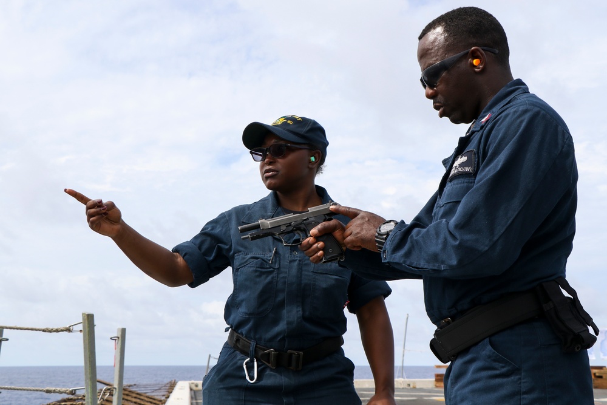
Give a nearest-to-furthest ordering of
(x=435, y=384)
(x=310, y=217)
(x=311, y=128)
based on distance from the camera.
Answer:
1. (x=310, y=217)
2. (x=311, y=128)
3. (x=435, y=384)

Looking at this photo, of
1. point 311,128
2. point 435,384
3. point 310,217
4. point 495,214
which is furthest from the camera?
point 435,384

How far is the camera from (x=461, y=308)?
2.24m

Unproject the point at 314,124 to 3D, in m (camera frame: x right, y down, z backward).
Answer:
(0.07, -0.51, -4.00)

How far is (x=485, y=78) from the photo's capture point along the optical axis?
8.10 feet

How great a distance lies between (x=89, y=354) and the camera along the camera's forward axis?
5.79m

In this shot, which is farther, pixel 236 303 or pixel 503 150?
pixel 236 303

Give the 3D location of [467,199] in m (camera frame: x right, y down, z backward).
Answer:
(0.55, -0.01, -2.07)

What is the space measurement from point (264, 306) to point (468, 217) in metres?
1.66

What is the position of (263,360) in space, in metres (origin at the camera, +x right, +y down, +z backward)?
(-0.22, 0.86, -3.34)

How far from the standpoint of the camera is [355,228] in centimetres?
251

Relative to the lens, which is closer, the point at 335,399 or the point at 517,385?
the point at 517,385

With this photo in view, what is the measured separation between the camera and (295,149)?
3852mm

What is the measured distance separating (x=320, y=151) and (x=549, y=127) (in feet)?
6.80

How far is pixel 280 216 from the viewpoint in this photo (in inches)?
133

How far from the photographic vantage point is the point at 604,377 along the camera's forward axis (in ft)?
57.2

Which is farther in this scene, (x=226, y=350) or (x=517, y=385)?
(x=226, y=350)

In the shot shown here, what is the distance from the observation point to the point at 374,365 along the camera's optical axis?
371cm

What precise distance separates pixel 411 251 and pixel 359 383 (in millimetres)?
16021

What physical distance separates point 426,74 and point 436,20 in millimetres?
289

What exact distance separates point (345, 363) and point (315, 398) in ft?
0.93

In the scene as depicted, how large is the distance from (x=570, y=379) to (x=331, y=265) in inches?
66.0

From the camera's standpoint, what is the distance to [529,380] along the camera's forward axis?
2025 mm
